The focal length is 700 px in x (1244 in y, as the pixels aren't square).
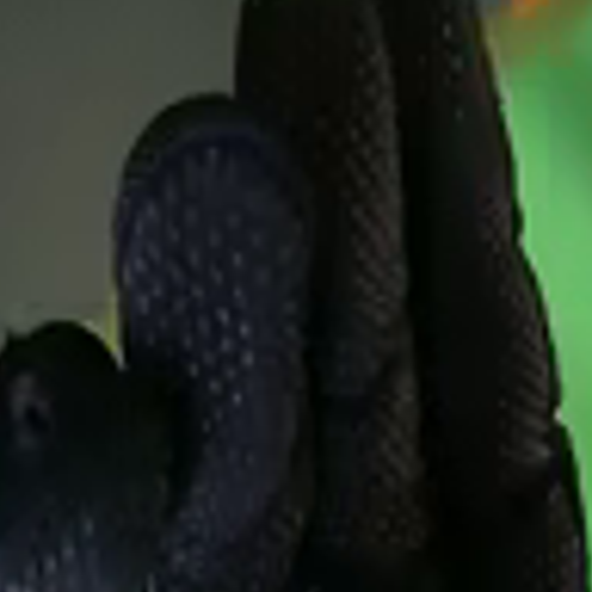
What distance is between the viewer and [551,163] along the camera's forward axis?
1226 mm

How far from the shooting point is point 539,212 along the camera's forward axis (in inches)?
48.38

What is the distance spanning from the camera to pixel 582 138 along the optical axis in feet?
4.021

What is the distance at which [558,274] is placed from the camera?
1.233m
